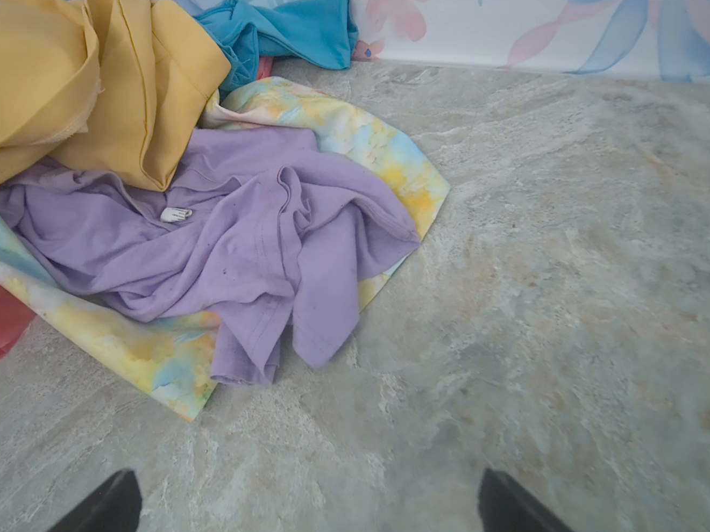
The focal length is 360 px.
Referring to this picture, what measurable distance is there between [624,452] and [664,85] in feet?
1.029

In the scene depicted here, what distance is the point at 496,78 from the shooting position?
404 mm

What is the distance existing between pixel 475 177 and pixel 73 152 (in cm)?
34.6

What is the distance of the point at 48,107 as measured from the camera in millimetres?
244

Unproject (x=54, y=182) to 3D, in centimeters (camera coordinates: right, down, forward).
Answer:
(-25.1, -6.5, 27.5)

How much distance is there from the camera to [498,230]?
0.312 meters

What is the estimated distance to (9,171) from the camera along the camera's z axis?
0.824 feet

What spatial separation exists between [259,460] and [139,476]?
9.0 centimetres

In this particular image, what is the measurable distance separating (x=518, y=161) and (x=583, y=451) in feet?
0.732

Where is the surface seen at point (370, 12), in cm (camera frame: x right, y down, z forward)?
(1.4, -27.3, 43.7)

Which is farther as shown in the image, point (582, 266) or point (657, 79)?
point (657, 79)

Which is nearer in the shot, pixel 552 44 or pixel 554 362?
pixel 554 362

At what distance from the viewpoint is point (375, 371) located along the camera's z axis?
0.262m

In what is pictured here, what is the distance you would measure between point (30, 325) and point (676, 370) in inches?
20.12

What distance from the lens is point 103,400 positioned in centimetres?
26.5

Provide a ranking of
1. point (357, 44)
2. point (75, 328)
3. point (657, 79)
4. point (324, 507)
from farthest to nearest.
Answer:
point (357, 44), point (657, 79), point (75, 328), point (324, 507)

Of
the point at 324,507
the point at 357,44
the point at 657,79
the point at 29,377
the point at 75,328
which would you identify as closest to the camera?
the point at 324,507

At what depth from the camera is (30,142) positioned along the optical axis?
245 millimetres

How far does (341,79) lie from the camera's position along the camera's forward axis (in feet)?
1.428

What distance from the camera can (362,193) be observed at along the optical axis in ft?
0.977

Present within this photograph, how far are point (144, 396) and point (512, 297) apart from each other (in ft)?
0.956

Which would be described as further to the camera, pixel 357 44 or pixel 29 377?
pixel 357 44

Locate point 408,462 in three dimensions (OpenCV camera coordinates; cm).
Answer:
(3.2, 11.9, 23.2)
